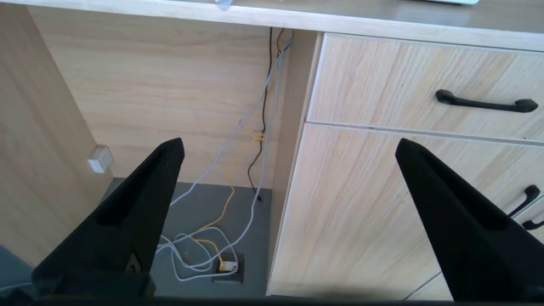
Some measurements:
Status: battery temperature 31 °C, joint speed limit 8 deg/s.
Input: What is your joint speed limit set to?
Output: My joint speed limit is set to 8 deg/s.
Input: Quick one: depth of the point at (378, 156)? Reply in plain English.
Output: 17.1 inches from the camera.
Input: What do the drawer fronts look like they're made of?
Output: Wood or wood-look laminate.
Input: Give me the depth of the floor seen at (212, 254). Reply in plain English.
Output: Maybe 42.9 inches.
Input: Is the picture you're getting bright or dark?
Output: Fairly bright.
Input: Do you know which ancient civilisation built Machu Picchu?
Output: Machu Picchu was built by the Inca in the 15th century.
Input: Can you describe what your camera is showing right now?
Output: I see a light wood-look desk with black-handled drawers on the right and an open space on the left where white, yellow and black cables hang down to a grey floor, with my two black gripper fingers in front.
